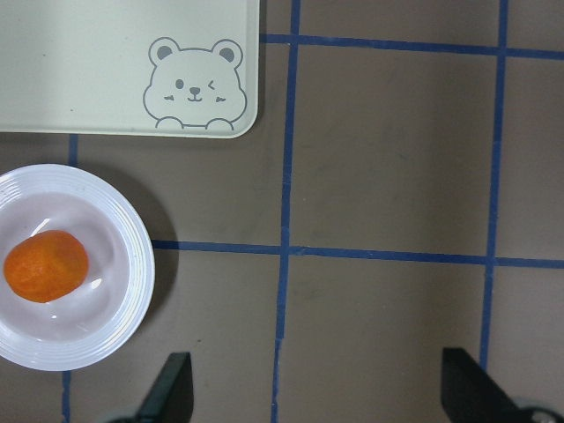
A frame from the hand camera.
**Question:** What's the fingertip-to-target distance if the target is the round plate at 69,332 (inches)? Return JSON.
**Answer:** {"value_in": 15.8}

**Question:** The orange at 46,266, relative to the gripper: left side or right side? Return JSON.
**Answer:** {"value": "left"}

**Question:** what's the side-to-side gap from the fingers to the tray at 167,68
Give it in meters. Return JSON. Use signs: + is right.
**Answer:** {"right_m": -0.145}

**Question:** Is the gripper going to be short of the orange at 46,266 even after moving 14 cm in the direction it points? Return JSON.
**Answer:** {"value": true}

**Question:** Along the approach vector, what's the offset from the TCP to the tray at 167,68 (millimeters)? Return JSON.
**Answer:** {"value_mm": 321}

